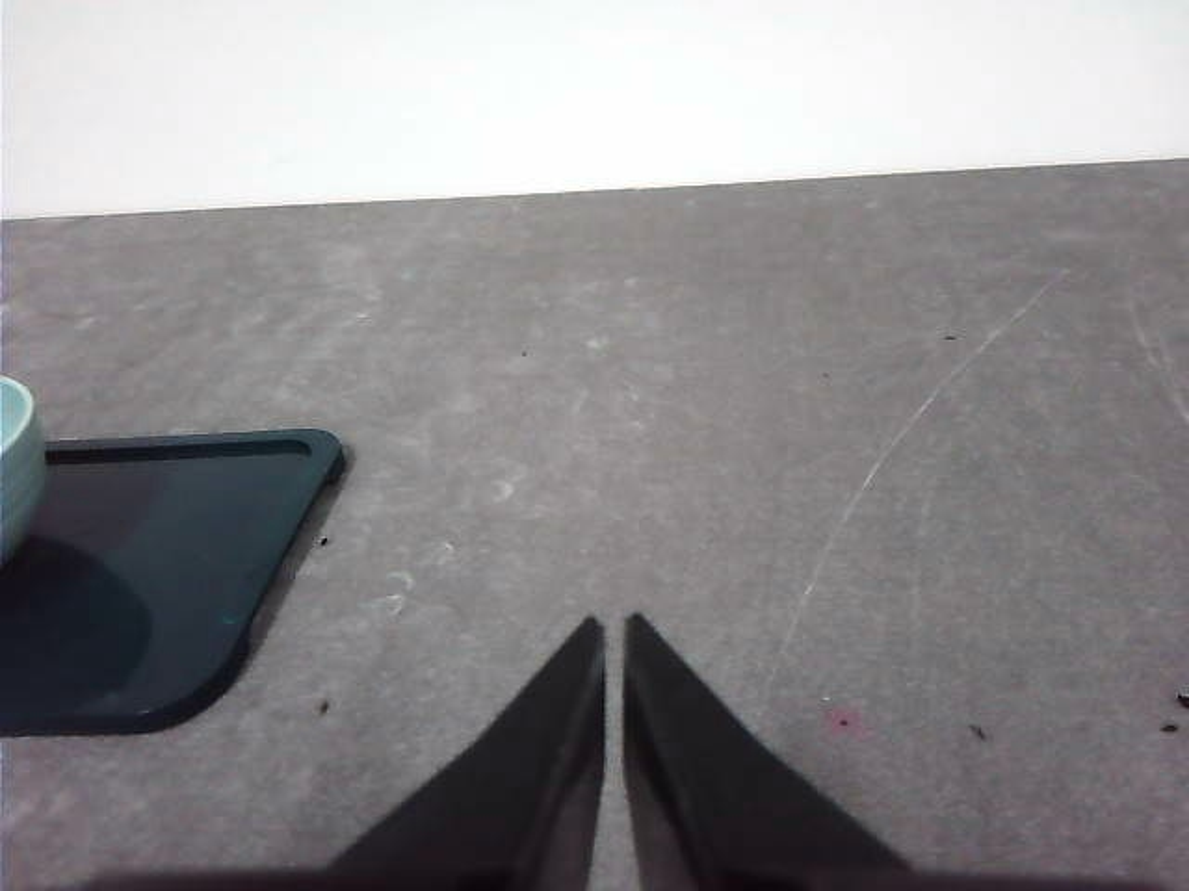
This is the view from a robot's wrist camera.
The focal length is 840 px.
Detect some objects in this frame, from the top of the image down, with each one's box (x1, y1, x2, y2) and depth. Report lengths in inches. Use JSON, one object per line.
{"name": "light green bowl", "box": [0, 377, 46, 564], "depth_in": 11.9}
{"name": "black tray", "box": [0, 431, 344, 735], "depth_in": 12.6}

